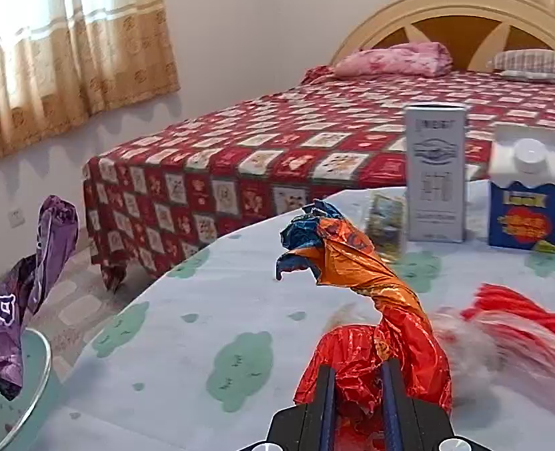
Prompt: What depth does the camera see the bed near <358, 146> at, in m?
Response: 0.734

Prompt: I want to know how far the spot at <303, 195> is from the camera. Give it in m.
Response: 0.734

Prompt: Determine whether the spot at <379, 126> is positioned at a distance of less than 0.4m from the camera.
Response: Nope.

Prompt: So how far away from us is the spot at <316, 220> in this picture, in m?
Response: 0.202

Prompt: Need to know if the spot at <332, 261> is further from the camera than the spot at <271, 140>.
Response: Nope.

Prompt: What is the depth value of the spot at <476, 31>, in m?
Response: 2.079

